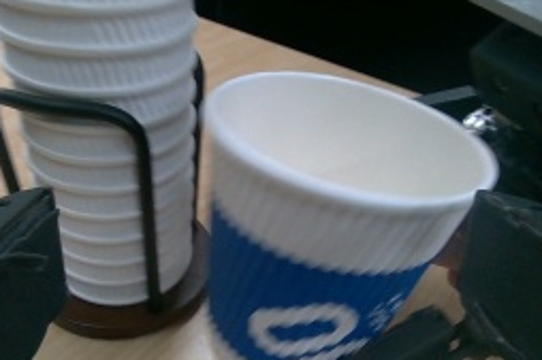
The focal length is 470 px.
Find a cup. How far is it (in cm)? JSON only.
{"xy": [353, 171], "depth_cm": 15.8}
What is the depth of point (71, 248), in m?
0.222
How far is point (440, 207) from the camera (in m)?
0.105
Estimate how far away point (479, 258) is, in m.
0.087
